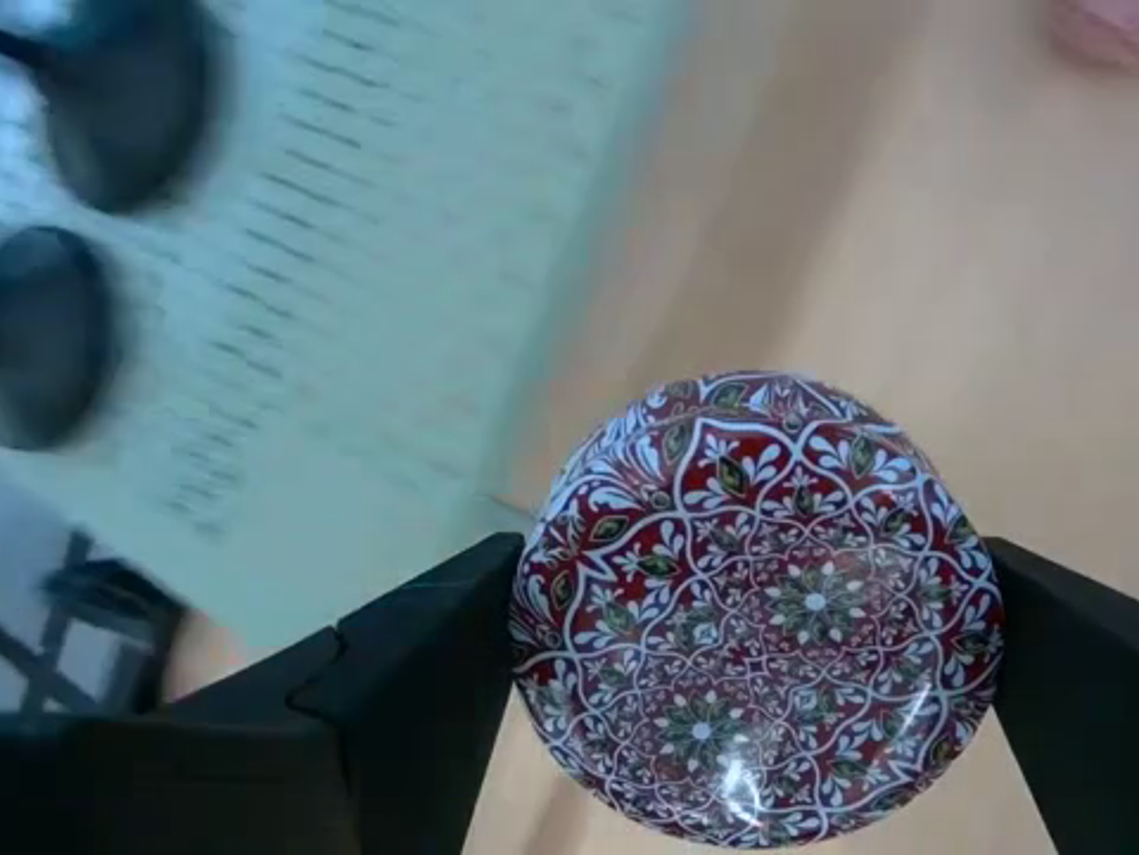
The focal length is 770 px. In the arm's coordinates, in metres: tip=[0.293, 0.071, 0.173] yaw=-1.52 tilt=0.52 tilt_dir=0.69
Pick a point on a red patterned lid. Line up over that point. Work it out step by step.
Red patterned lid: at (755, 606)
Where the gripper would land: (742, 569)
Gap right in the picture ≈ 0.006 m
Gap up in the picture ≈ -0.003 m
Picture right, in the arm's axes = (cos(yaw), sin(yaw)) = (cos(-1.52), sin(-1.52)) = (0.051, -0.999)
Picture up, in the arm's axes = (-sin(yaw), cos(yaw)) = (0.999, 0.051)
Move = gap right · picture right + gap up · picture up = 0.006 · (0.051, -0.999) + (-0.003) · (0.999, 0.051) = (-0.003, -0.006) m
Goal = tip + move = (0.293, 0.071) + (-0.003, -0.006) = (0.290, 0.065) m
Distance to move = √((-0.003)² + (-0.006)²) = 0.007 m
Lined up already (within 0.02 m)? 0.007 < 0.02, so yes
